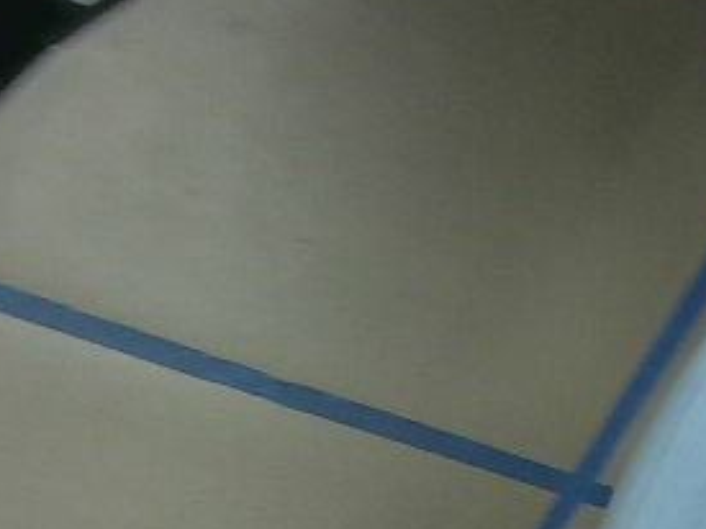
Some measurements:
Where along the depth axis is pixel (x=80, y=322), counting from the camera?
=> 15.3 in
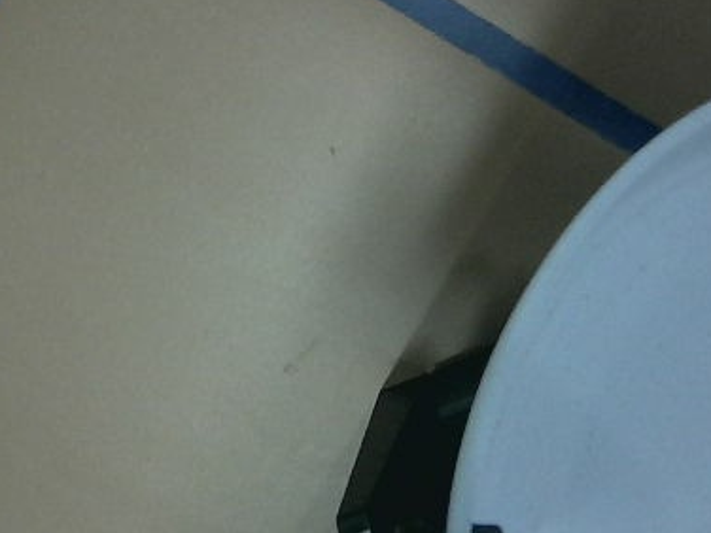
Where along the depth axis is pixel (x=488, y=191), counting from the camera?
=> 9.3 in
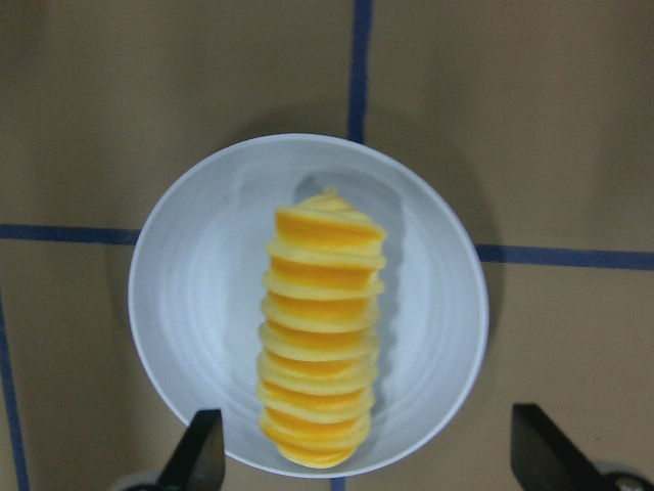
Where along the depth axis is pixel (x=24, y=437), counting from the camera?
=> 13.6 in
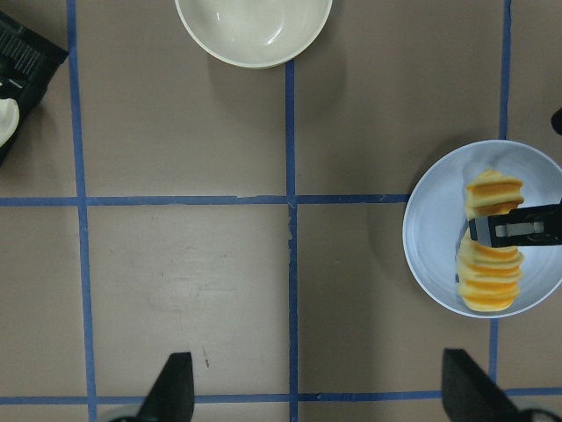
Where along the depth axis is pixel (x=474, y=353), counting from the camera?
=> 19.4 in
